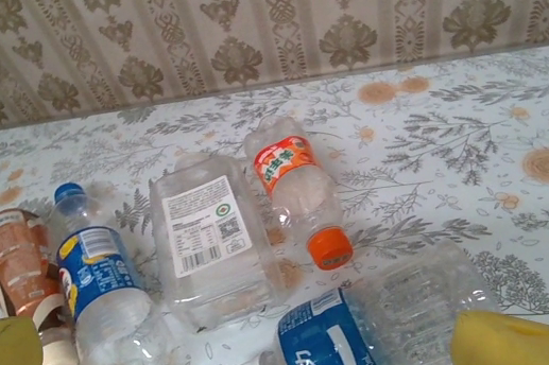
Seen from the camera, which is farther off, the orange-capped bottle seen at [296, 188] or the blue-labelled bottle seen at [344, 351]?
Farther: the orange-capped bottle
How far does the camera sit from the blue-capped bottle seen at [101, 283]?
I'd say 0.306 metres.
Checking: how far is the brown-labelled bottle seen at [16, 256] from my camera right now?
Roughly 0.355 metres.
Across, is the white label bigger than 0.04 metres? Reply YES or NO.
YES
